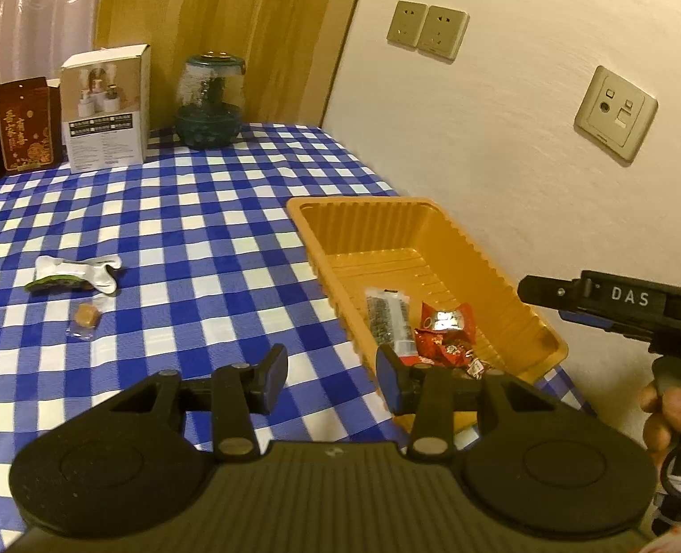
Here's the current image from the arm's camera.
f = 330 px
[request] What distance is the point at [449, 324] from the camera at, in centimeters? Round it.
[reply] 31 centimeters
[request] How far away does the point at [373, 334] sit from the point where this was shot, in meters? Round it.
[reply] 0.30 meters
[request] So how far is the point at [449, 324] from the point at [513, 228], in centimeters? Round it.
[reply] 18 centimeters
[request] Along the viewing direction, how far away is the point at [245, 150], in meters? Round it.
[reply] 0.54 meters
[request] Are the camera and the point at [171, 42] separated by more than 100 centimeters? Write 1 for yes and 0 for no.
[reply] 0
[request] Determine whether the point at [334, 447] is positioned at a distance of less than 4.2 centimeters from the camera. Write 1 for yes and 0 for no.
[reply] 0
